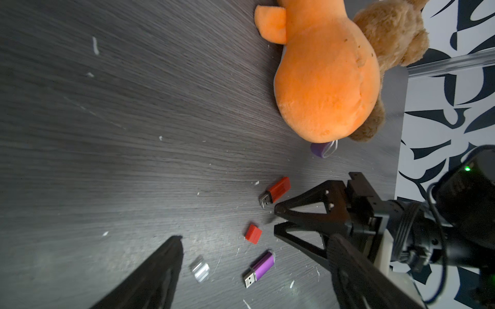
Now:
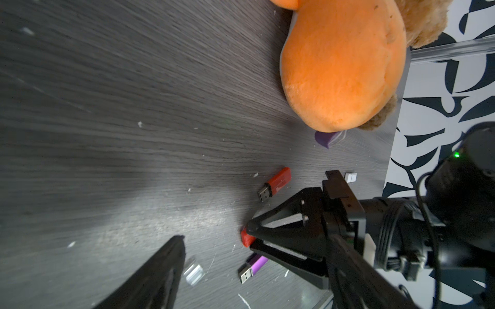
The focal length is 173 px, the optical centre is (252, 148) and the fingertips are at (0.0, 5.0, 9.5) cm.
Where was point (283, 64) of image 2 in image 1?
[276, 87]
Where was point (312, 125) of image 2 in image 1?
[305, 137]
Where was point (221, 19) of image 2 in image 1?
[224, 55]
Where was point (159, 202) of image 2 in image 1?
[173, 203]
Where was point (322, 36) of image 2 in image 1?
[305, 64]
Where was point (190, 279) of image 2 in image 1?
[198, 277]
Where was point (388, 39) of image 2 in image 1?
[358, 64]
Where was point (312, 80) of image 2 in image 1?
[300, 98]
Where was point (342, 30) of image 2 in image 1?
[320, 58]
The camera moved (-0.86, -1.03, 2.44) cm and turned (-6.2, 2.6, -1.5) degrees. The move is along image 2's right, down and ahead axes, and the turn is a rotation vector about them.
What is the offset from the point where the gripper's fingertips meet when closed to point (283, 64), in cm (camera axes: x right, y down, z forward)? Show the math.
Same point in image 1: (276, 87)
Lens distortion: small
Corrected for the turn = (276, 87) rotated by (6.2, -2.6, 1.5) degrees = (271, 66)
Parallax in x = 271 - 283 = -12 px
Pixels from centre = 271 - 252 = 19 px
Depth = (focal length * move right - pixels from centre * move ahead) / parallax = (173 * (-0.86) - 19 * 2.44) / (-12) = (-148.78 - 46.36) / (-12) = -195.14 / (-12) = 16.3 cm
Right of the camera ~ 3.0 cm
Down from the camera ~ -7.4 cm
Offset = (right, down, depth) - fingertips = (3.0, -7.4, 16.3) - (0.0, 5.0, 9.5) = (3.0, -12.4, 6.8) cm
Is that point where the fingertips would close? no
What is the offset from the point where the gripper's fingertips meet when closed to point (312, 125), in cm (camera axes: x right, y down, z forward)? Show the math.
Same point in image 1: (305, 137)
Lens distortion: small
Corrected for the turn = (305, 137) rotated by (6.2, -2.6, 1.5) degrees = (298, 120)
Parallax in x = 298 - 312 = -14 px
Pixels from centre = 298 - 252 = 46 px
Depth = (focal length * move right - pixels from centre * move ahead) / parallax = (173 * (-0.86) - 46 * 2.44) / (-14) = (-148.78 - 112.24) / (-14) = -261.02 / (-14) = 18.6 cm
Right of the camera ~ 6.5 cm
Down from the camera ~ -2.3 cm
Offset = (right, down, depth) - fingertips = (6.5, -2.3, 18.6) - (0.0, 5.0, 9.5) = (6.5, -7.3, 9.1) cm
Is that point where the fingertips would close? no
